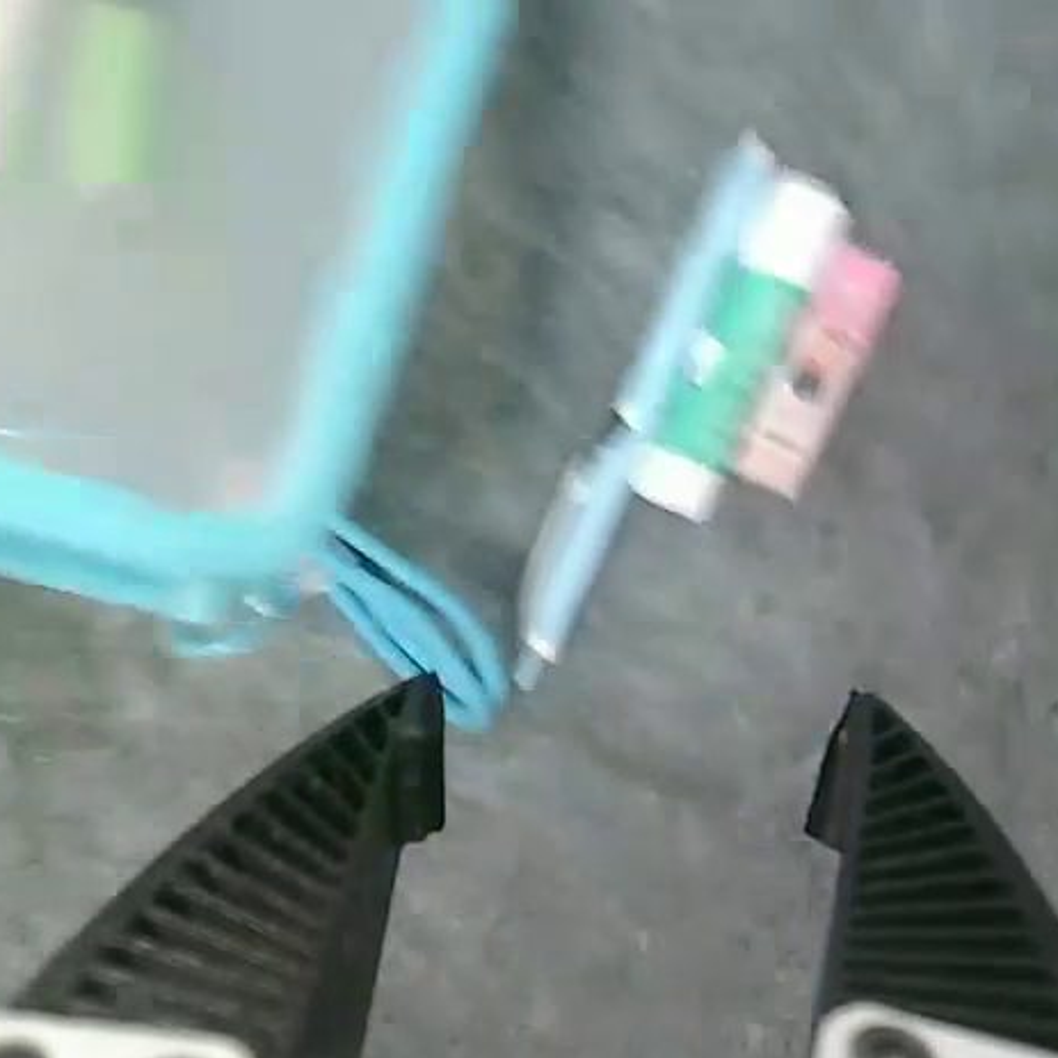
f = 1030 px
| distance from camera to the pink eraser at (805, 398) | 254 mm |
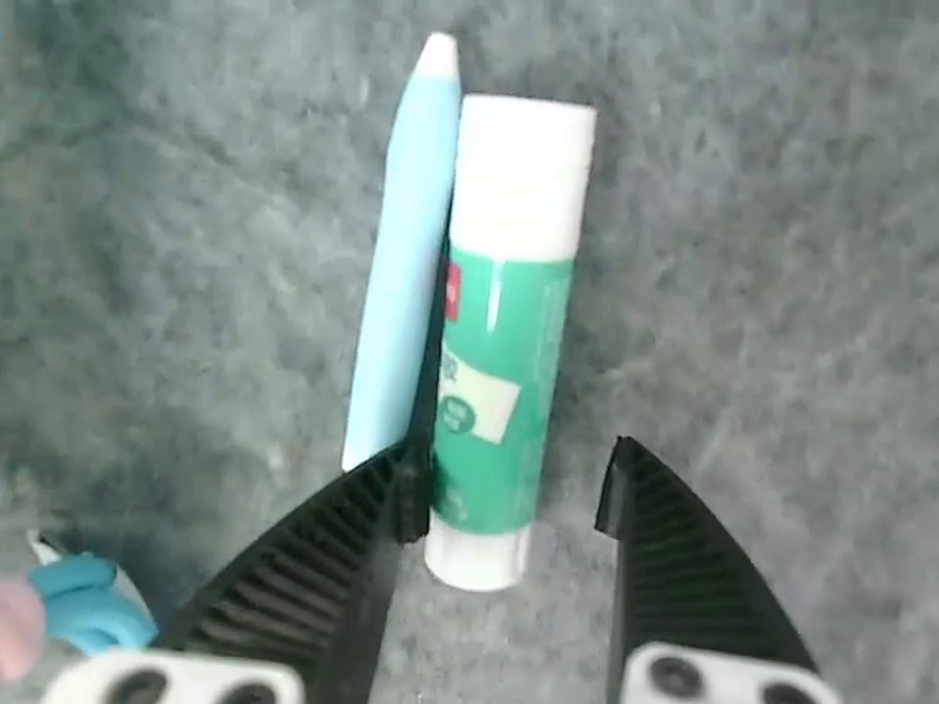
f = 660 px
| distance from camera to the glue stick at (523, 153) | 96 mm |
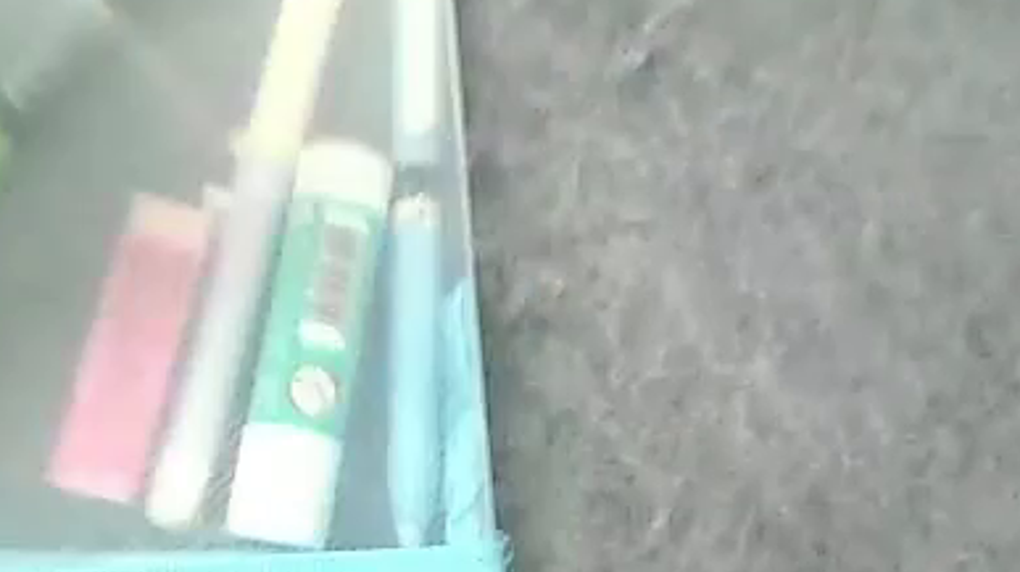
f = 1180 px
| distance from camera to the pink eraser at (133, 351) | 239 mm |
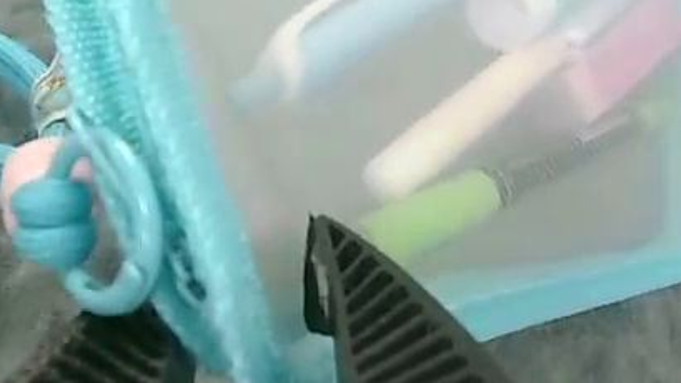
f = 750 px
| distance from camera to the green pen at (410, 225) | 203 mm |
